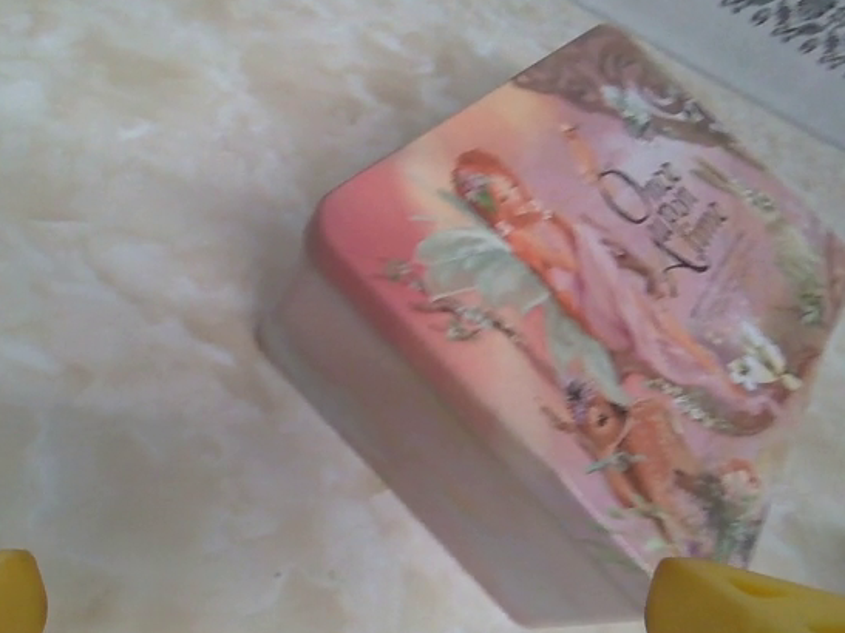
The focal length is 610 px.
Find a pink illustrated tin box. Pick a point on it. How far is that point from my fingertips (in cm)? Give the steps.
Where the fingertips would meet: pixel (345, 586), depth ≈ 9.4 cm
Pink illustrated tin box: pixel (561, 314), depth ≈ 20.7 cm
Forward = object depth − fingertip depth = 20.7 − 9.4 = 11.3 cm
Right of the fingertips ≈ 7.4 cm
Down from the fingertips ≈ -5.2 cm
Distance = √(forward² + right² + down²) = √(11.3² + 7.4² + (-5.2)²) = 14.5 cm
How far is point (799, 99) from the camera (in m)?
0.581
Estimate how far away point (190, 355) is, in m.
0.243
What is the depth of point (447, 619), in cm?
23.7
